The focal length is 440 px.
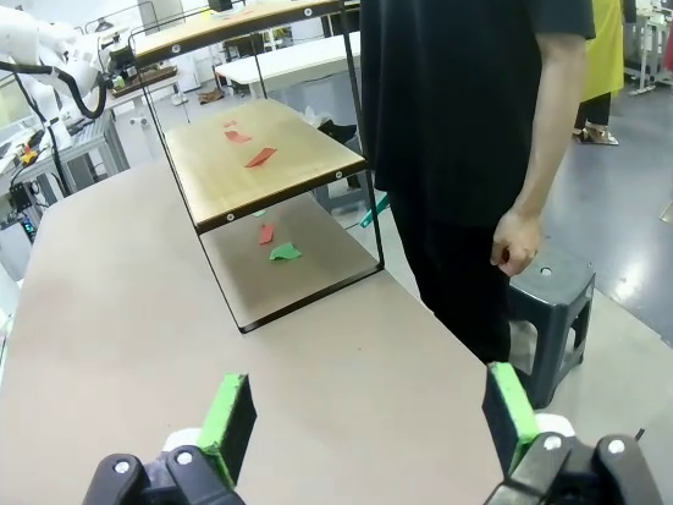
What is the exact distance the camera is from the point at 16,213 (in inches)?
84.01

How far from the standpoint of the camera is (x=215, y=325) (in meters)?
0.55

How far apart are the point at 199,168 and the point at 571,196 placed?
6.831ft

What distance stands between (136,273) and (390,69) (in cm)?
53.5

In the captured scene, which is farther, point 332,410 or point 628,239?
point 628,239

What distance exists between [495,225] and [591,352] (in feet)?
3.01

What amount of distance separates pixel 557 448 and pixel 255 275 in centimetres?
56.4

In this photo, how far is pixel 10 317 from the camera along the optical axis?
861 millimetres

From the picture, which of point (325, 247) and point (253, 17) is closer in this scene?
point (253, 17)

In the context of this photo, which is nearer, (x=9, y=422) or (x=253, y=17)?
(x=253, y=17)

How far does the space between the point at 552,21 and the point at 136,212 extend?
2.767ft

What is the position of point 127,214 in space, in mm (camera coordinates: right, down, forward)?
(-452, -82, 878)

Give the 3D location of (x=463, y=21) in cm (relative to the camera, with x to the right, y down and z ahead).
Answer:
(17.2, -31.7, 52.9)

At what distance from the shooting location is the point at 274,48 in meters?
5.09

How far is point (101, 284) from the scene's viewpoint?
26.63 inches

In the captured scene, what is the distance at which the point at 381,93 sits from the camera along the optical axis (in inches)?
27.98

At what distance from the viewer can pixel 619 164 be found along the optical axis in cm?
224.7

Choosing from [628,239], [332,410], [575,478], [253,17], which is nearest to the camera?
[575,478]

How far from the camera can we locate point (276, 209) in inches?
30.19

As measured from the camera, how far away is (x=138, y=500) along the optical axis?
0.273 feet

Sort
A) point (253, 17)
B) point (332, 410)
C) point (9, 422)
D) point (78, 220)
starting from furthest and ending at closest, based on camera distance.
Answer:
point (78, 220) > point (9, 422) > point (332, 410) > point (253, 17)

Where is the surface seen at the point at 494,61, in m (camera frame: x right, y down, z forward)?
(0.216, -0.264, 0.543)

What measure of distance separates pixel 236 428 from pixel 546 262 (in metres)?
1.22
